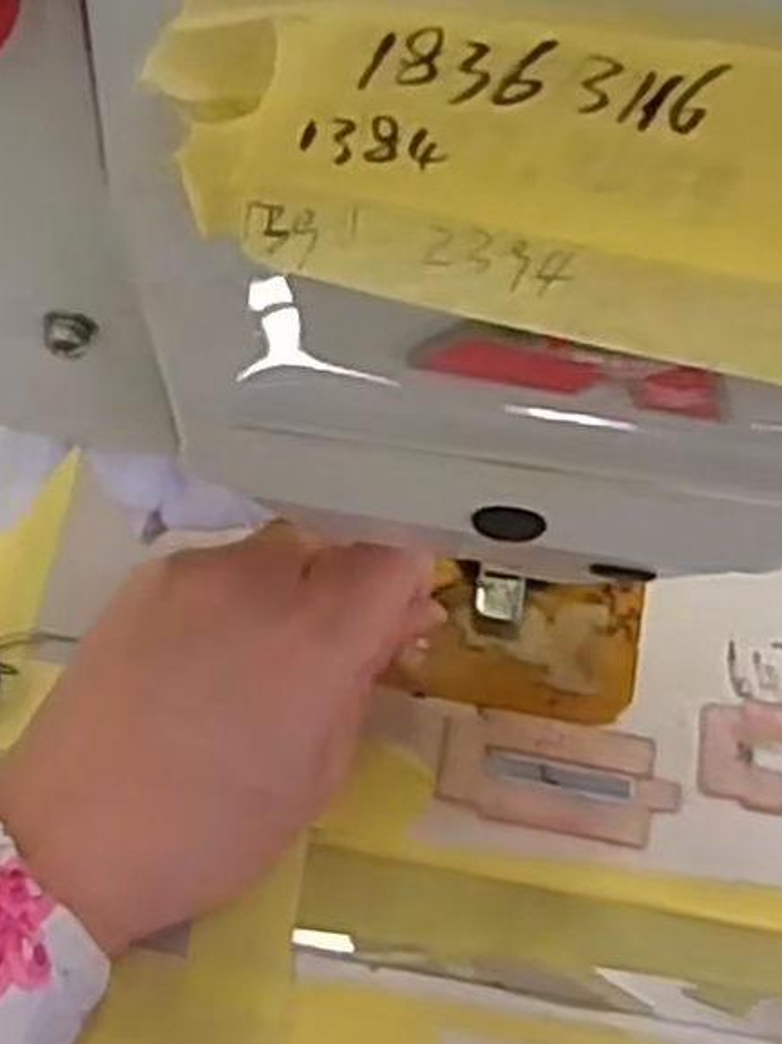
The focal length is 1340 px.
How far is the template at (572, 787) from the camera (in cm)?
32.2
